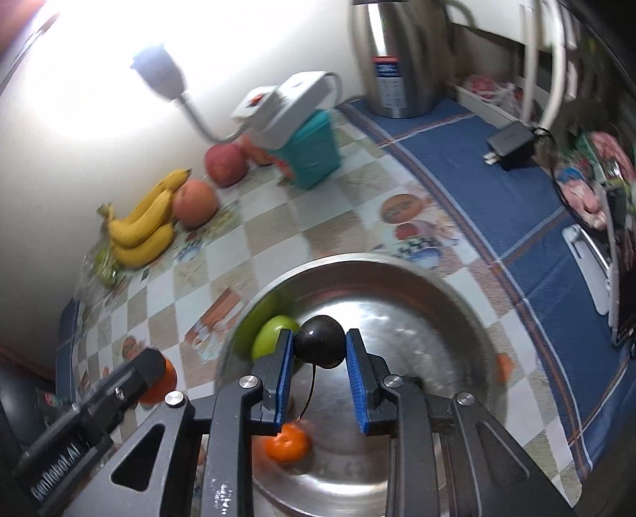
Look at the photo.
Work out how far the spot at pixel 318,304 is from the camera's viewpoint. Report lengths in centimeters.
22.9 cm

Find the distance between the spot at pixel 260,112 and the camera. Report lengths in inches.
7.7 in

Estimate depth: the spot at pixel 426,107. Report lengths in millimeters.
315 mm

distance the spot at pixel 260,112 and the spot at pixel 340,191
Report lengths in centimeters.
13.8 cm

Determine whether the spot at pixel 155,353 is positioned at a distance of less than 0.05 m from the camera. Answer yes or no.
no

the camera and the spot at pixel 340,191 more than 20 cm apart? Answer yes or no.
yes

